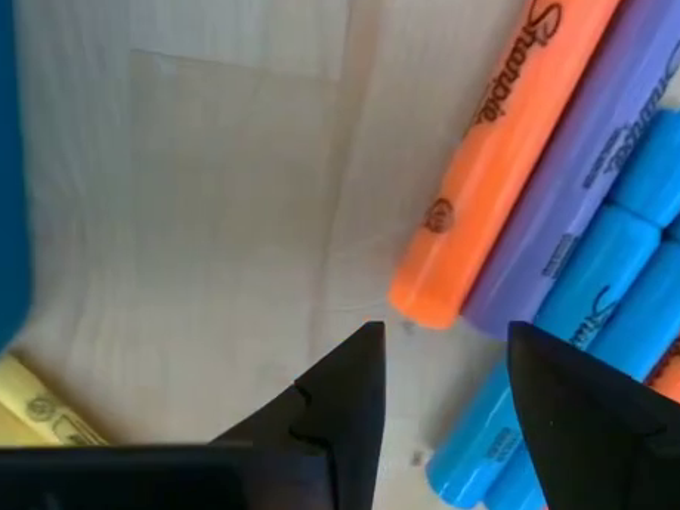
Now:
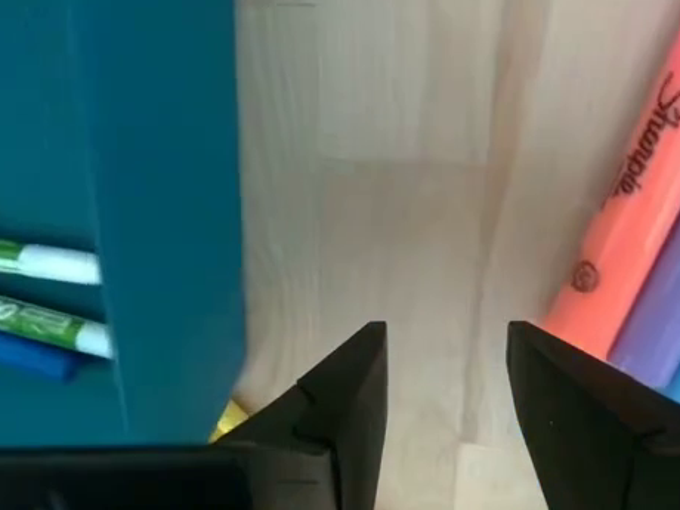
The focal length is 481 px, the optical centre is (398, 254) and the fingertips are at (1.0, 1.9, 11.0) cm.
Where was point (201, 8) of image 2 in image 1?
out of view
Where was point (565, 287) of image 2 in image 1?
[420, 227]
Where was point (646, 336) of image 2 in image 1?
[502, 285]
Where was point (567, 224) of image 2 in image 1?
[424, 157]
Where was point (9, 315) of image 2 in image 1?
out of view
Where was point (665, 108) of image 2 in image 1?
[535, 25]
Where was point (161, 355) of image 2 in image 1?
out of view
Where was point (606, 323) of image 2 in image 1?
[462, 269]
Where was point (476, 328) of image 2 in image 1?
[324, 270]
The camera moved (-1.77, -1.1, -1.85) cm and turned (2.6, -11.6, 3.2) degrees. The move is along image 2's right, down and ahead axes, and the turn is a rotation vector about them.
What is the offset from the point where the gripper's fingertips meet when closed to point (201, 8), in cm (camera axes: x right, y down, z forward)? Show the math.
Match in image 1: out of view, so can't triangulate
Depth by eye ≈ 10.5 cm
Right of the camera ≈ -4.4 cm
Down from the camera ≈ -5.5 cm
Offset = (right, down, depth) − fingertips = (-4.4, -5.5, 10.5) − (1.0, 1.9, 11.0) = (-5.4, -7.4, -0.5) cm
Between the fingers? no
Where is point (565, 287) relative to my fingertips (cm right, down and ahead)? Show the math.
Match in image 1: (420, 227)
Lens distortion: small
With the camera's turn undone = (420, 227) rotated by (-2.6, 11.6, -3.2) degrees = (519, 244)
Disparity in x = 519 − 565 = -46 px
Pixels from centre = 519 − 398 = 121 px
Depth = (focal length × move right − pixels from centre × move ahead) / disparity = (481 × (-1.77) − 121 × (-1.85)) / (-46) = (-851.37 − (-223.85)) / (-46) = -627.52 / (-46) = 13.6 cm
Right of the camera = (x − centre x) × depth / focal length = (565 − 398) × 13.6 / 481 = 4.7 cm
Down from the camera = (y − centre y) × depth / focal length = (287 − 254) × 13.6 / 481 = 0.9 cm
Offset = (right, down, depth) − fingertips = (4.7, 0.9, 13.6) − (1.0, 1.9, 11.0) = (3.7, -1.0, 2.6) cm
Between the fingers? no
